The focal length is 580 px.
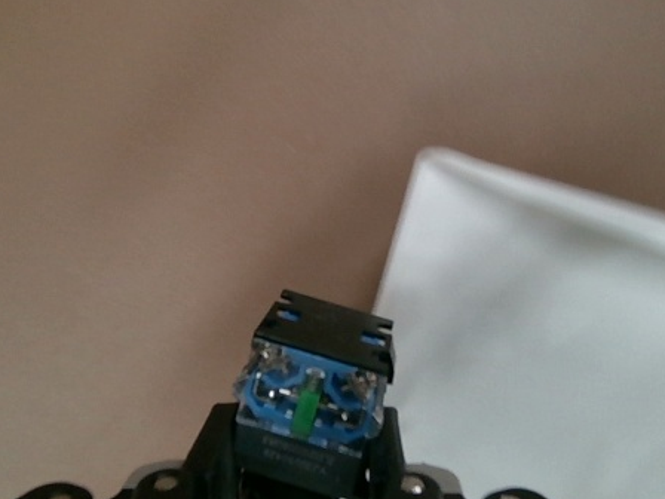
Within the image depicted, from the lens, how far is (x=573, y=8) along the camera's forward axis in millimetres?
265

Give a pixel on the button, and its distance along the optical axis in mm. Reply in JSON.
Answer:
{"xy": [308, 421], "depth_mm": 143}

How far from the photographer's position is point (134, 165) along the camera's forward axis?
0.335 metres

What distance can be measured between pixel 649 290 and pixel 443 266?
0.342 feet

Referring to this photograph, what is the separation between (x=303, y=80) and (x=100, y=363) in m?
0.229

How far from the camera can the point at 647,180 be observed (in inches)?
11.07

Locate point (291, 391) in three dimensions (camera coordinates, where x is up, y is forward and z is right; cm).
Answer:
(-3.5, 14.5, -1.0)

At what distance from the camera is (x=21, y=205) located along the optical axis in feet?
1.176

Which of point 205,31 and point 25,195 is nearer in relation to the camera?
point 205,31

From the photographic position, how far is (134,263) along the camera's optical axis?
1.165ft

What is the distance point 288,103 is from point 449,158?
3.54 inches

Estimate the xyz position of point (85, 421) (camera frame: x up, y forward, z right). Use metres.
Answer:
(-0.118, 0.401, -0.170)

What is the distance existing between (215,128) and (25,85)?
118mm

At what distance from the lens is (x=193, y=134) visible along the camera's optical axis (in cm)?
32.2

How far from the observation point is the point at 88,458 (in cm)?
41.0

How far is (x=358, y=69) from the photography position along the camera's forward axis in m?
0.294

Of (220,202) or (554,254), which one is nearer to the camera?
(554,254)
